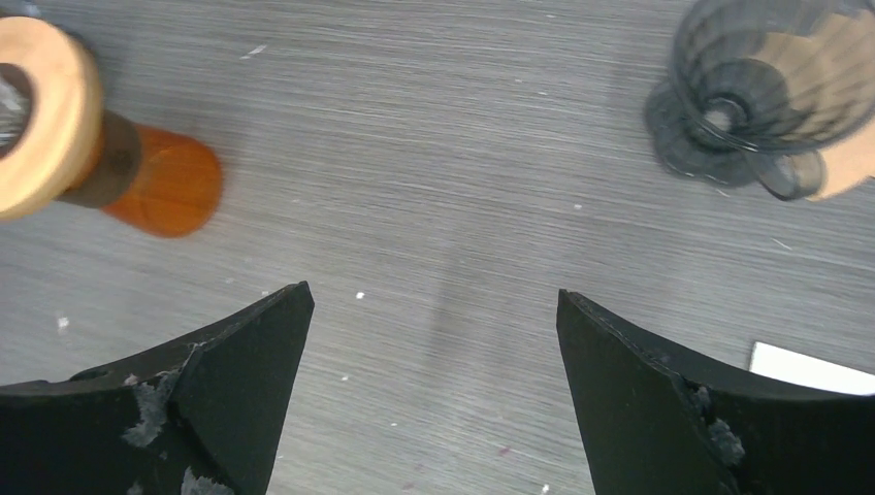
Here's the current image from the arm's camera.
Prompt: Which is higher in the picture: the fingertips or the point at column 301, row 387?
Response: the fingertips

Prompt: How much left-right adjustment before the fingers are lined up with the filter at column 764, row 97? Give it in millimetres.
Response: 207 right

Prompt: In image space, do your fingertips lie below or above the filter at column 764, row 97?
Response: below

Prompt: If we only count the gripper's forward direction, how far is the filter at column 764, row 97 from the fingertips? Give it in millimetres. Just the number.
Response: 170

